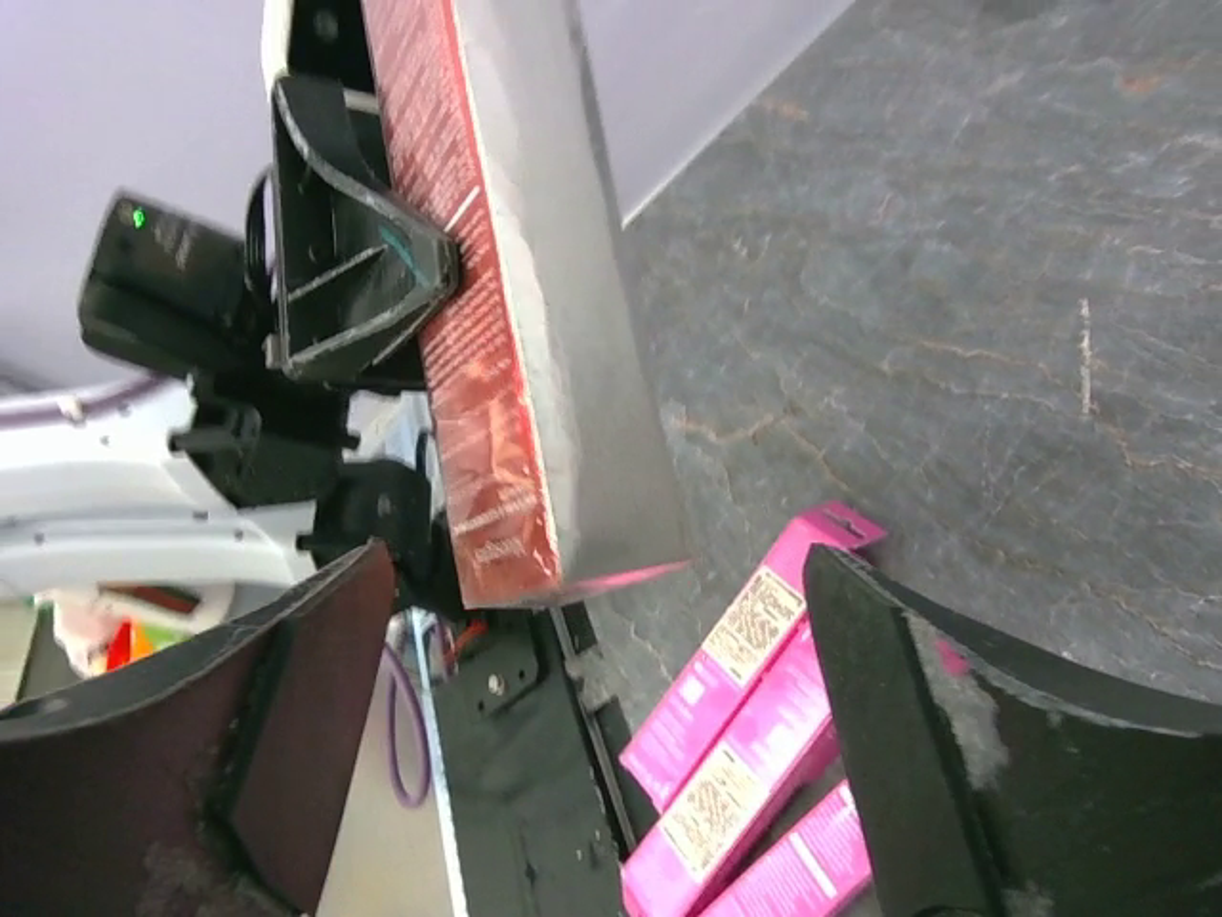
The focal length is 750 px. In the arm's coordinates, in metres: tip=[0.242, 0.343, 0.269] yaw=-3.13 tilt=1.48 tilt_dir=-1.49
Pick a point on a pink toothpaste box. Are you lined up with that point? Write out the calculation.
Pink toothpaste box: at (715, 682)
Where the gripper would land, going straight down: (622, 578)
Error right in the picture ~ -0.097 m (as if seen from straight overhead; perspective puts the point's pixel right of the landing spot)
Error up in the picture ~ 0.049 m (as if seen from straight overhead; perspective puts the point's pixel below the landing spot)
Picture right, in the arm's axes = (cos(yaw), sin(yaw)) = (cos(-3.13), sin(-3.13)) = (-1.000, -0.012)
Picture up, in the arm's axes = (-sin(yaw), cos(yaw)) = (0.012, -1.000)
Move = error right * picture right + error up * picture up = -0.097 * (-1.000, -0.012) + 0.049 * (0.012, -1.000) = (0.098, -0.048) m
Target = tip + move = (0.242, 0.343) + (0.098, -0.048) = (0.340, 0.295) m
Length of the move = sqrt(0.098**2 + (-0.048)**2) = 0.109 m
Lined up (within 0.02 m)? 0.109 >= 0.02, so no
